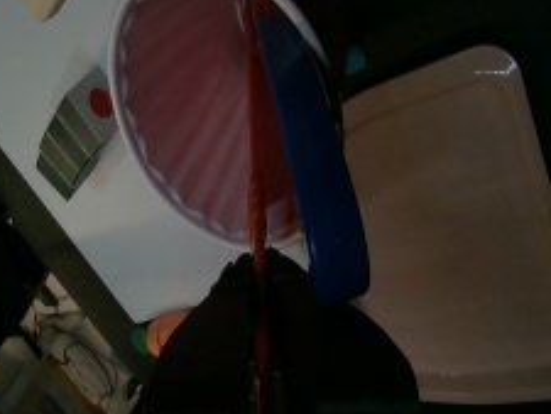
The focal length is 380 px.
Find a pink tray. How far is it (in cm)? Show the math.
Pixel: (451, 184)
Opposite edges: (437, 61), (470, 402)
Size in pixels = sqrt((470 - 437)^2 + (402 - 61)^2) = 343 px
Actual size: about 21.9 cm
Distance = focal length * actual size / size in pixels = 380 * 21.9 / 343 = 24.3 cm
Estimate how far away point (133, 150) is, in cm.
18.6
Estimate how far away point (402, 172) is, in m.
0.246
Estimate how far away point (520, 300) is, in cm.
25.5
